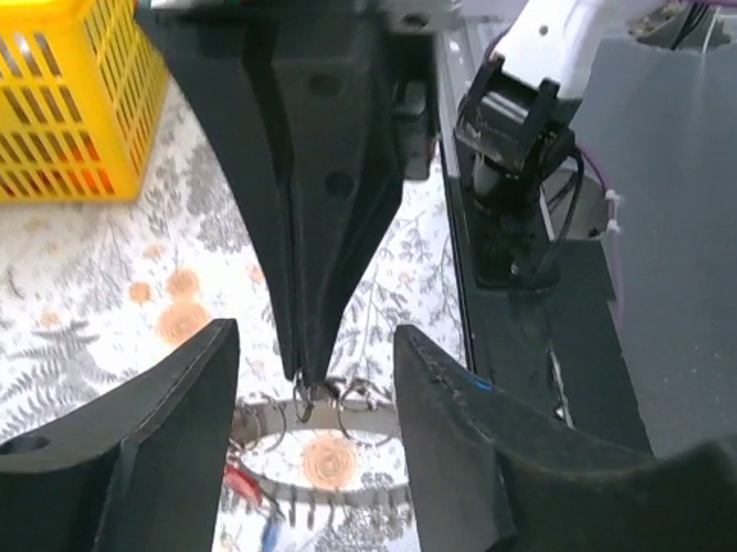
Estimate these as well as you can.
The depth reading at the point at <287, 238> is 7.0 in.
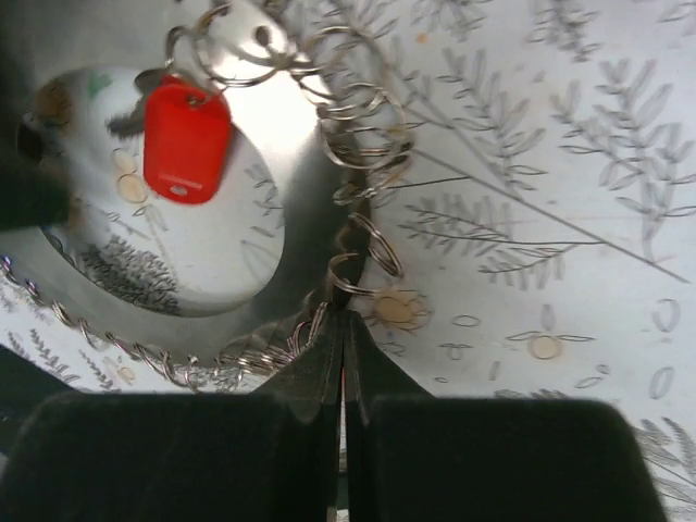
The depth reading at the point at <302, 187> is 5.2 in.
